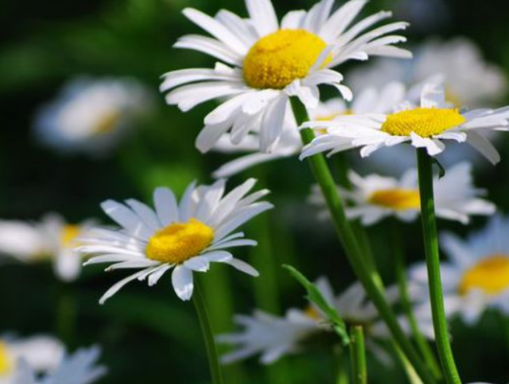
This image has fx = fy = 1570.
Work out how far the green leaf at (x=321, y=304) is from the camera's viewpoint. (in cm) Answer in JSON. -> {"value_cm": 35.8}
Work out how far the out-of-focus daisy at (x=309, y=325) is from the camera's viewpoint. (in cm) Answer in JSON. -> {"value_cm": 43.3}
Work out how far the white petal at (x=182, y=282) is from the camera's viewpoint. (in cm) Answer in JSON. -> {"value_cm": 37.0}
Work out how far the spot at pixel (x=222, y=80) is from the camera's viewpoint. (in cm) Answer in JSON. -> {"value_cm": 42.0}
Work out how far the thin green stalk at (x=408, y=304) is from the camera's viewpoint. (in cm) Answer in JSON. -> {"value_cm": 41.9}
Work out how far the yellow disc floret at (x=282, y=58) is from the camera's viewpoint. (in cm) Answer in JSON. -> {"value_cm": 40.2}
